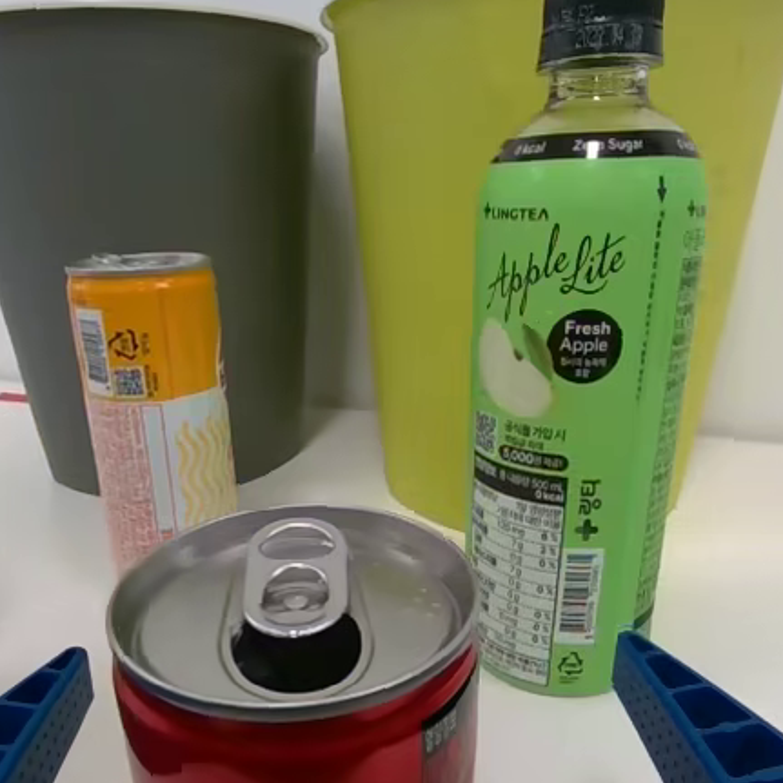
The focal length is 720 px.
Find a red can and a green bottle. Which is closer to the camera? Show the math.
Red can: pixel (298, 763), depth: about 8.1 cm
Green bottle: pixel (582, 364), depth: about 18.9 cm
Comparison: 8.1 < 18.9
Closer to the camera: red can
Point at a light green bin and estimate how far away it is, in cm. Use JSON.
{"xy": [440, 218], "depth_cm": 28.4}
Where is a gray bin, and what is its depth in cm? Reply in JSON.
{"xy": [122, 218], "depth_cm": 32.2}
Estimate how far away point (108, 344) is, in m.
0.242
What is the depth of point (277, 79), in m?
0.331
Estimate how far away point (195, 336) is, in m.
0.250
